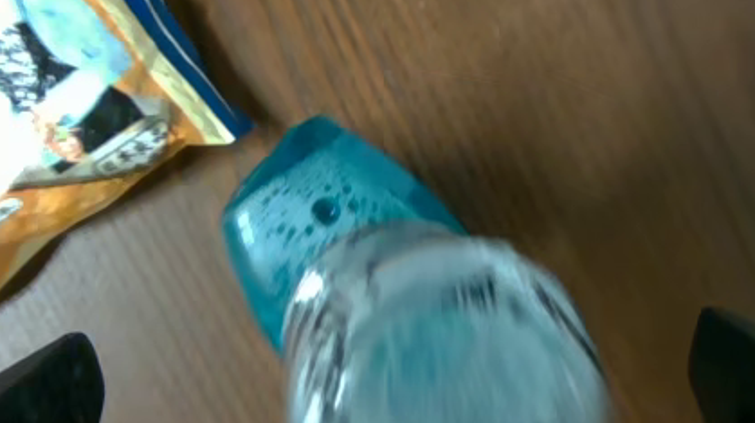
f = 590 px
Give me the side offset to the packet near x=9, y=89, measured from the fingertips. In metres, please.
0.112 metres to the left, roughly.
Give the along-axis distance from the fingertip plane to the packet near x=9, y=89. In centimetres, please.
About 9.5 centimetres.
